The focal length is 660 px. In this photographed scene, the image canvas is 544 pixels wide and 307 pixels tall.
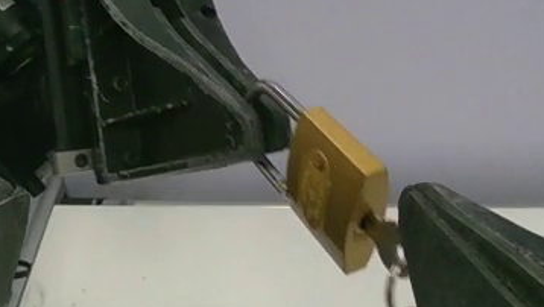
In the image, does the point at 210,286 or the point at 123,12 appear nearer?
the point at 123,12

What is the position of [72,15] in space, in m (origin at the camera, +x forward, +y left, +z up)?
(0.261, 0.082, 0.056)

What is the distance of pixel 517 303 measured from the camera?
97mm

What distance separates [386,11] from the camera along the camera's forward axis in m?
0.71

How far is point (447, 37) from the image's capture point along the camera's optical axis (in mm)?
736

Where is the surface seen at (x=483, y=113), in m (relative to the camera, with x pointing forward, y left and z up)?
(0.797, -0.249, 0.049)

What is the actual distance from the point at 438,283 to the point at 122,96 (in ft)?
0.54

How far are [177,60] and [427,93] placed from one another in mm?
587

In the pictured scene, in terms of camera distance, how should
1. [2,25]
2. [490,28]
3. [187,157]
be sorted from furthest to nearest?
1. [490,28]
2. [2,25]
3. [187,157]

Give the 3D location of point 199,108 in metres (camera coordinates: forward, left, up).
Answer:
(0.225, 0.025, 0.016)

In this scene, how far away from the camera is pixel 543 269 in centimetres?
9.5

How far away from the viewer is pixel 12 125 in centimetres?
35.0

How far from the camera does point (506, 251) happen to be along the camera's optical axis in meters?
0.10

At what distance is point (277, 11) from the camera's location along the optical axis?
2.315 feet

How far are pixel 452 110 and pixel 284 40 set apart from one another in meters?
0.22

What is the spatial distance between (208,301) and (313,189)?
0.51 m

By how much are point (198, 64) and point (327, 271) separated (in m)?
0.51

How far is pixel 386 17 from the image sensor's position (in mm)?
719

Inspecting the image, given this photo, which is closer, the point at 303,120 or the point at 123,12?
the point at 303,120

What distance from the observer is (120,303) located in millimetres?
658

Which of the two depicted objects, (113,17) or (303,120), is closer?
(303,120)

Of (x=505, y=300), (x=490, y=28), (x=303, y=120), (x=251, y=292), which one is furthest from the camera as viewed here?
(x=490, y=28)

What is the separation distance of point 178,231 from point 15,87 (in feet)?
1.45
